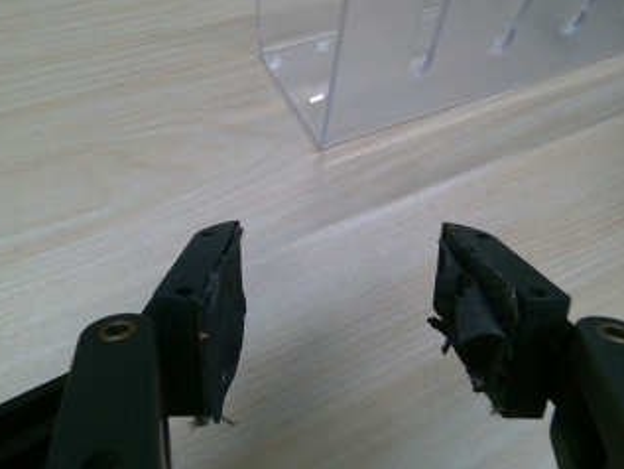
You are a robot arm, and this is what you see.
- distance camera the point at (x=392, y=85)
- 17 cm.
- Depth-wise, the point at (x=329, y=192) or the point at (x=565, y=349): which comes first?
- The point at (x=565, y=349).
- Q: distance between the point at (x=565, y=349) and the point at (x=292, y=152)?
- 13 cm.
- Along the viewing direction, how far away is the point at (x=317, y=379)?
- 14 cm.
- How much distance separates the camera from the point at (x=146, y=134)?
- 18 cm.
- How far is the point at (x=292, y=152) from where the picture was taken?
- 18 cm.
- Q: distance between the point at (x=552, y=125) and the point at (x=329, y=192)?
- 11 cm.
